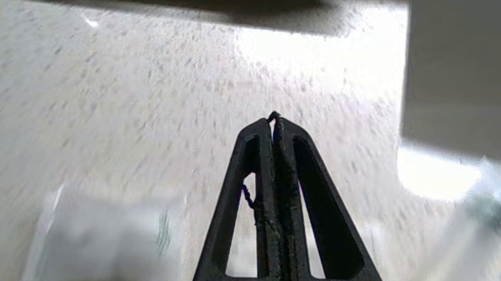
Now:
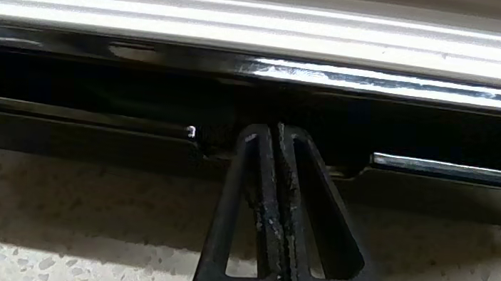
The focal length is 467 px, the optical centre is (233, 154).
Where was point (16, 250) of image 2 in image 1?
[84, 9]
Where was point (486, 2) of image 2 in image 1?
out of view
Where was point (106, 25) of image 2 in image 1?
out of view
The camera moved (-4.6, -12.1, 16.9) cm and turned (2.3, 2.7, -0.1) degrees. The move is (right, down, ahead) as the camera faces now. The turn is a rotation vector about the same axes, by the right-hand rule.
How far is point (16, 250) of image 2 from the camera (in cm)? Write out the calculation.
Match in image 1: (84, 9)
Lens distortion: small
Corrected for the turn = (84, 9) rotated by (-2.3, -2.7, 0.1) degrees = (62, 27)
Disparity in y = 27 - 250 = -223 px
Pixels from centre = 27 - 154 = -127 px
Depth = (focal length * move down - pixels from centre * move ahead) / disparity = (467 * (-12.1) - (-127) * 16.9) / (-223) = (-5650.7 - (-2146.3)) / (-223) = -3504.4 / (-223) = 15.7 cm
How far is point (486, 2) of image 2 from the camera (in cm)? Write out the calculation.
Match in image 1: out of view, so can't triangulate
Depth by eye ≈ 11.6 cm
